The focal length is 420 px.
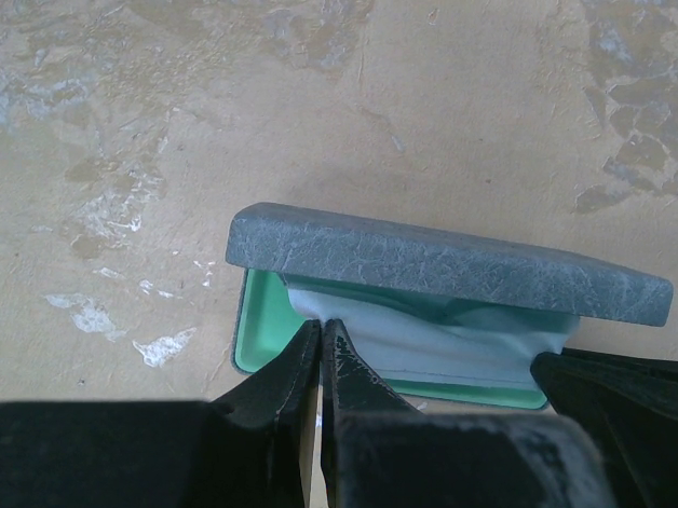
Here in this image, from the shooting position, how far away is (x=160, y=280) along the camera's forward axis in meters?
0.212

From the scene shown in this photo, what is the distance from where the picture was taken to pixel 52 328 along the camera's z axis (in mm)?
208

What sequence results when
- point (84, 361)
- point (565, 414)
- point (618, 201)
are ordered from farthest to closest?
point (618, 201), point (84, 361), point (565, 414)

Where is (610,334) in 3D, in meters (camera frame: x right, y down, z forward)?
(0.152, 0.045, 0.230)

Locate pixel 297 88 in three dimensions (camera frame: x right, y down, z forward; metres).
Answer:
(-0.022, -0.086, 0.220)

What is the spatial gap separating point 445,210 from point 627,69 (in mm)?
136

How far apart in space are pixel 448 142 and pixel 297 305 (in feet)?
0.431

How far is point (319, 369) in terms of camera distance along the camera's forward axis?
113mm

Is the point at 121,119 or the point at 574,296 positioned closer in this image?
the point at 574,296

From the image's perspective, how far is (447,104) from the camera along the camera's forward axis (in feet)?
0.742

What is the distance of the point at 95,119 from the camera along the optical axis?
0.695 ft

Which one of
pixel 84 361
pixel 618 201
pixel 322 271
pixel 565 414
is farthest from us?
pixel 618 201

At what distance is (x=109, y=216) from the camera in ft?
0.693

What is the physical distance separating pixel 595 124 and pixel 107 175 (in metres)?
0.264

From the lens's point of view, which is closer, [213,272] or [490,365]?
[490,365]

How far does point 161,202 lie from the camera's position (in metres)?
0.213

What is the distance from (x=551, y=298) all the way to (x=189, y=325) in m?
0.166

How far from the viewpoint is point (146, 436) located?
3.2cm

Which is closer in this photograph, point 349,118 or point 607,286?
point 607,286

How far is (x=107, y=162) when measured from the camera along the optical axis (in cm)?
21.2

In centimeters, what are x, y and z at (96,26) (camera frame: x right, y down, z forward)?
(-12.2, -11.5, 21.3)

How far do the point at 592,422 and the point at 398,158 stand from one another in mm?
147

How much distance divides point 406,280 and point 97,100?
0.183m
